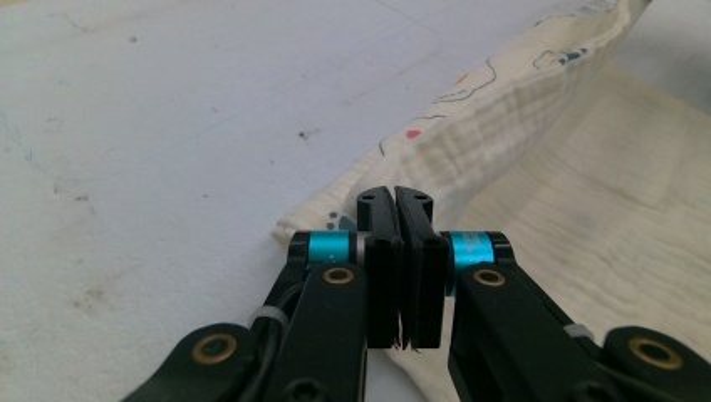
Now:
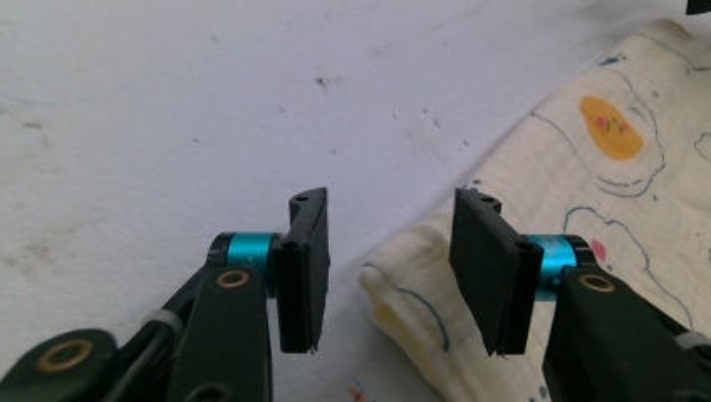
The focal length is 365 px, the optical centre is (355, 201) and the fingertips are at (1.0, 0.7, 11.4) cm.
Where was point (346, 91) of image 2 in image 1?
[324, 140]
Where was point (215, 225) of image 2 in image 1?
[225, 261]
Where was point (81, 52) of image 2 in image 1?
[112, 135]
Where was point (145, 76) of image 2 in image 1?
[162, 148]
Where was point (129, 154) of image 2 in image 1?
[155, 213]
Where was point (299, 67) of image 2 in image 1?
[284, 125]
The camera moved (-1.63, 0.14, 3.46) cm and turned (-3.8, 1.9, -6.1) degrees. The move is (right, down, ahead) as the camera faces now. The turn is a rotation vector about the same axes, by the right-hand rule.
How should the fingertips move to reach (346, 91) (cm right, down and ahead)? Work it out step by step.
Same point in image 1: (324, 140)
Lens distortion: small
Corrected for the turn = (324, 140) rotated by (3.8, -1.9, 6.1) degrees = (319, 111)
Shift in x = 319 − 346 = -27 px
Pixels from centre = 319 − 355 = -36 px
Depth = (focal length × move right − pixels from centre × move ahead) ÷ shift = (365 × (-1.63) − (-36) × 3.46) ÷ (-27) = (-594.95 − (-124.56)) ÷ (-27) = -470.39 ÷ (-27) = 17.4 cm
Right of the camera = (x − centre x) × depth ÷ focal length = (346 − 355) × 17.4 ÷ 365 = -0.4 cm
Down from the camera = (y − centre y) × depth ÷ focal length = (91 − 201) × 17.4 ÷ 365 = -5.2 cm
Offset = (right, down, depth) − fingertips = (-0.4, -5.2, 17.4) − (1.0, 0.7, 11.4) = (-1.4, -5.9, 6.0) cm
Between the fingers? no
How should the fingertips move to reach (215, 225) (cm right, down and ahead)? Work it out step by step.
Same point in image 1: (225, 261)
Lens distortion: small
Corrected for the turn = (225, 261) rotated by (3.8, -1.9, 6.1) degrees = (208, 222)
Shift in x = 208 − 215 = -7 px, too small to triangulate
Depth by eye ≈ 12.7 cm
Right of the camera = (x − centre x) × depth ÷ focal length = (215 − 355) × 12.7 ÷ 365 = -4.9 cm
Down from the camera = (y − centre y) × depth ÷ focal length = (225 − 201) × 12.7 ÷ 365 = 0.8 cm
Offset = (right, down, depth) − fingertips = (-4.9, 0.8, 12.7) − (1.0, 0.7, 11.4) = (-5.9, 0.1, 1.3) cm
Between the fingers? no
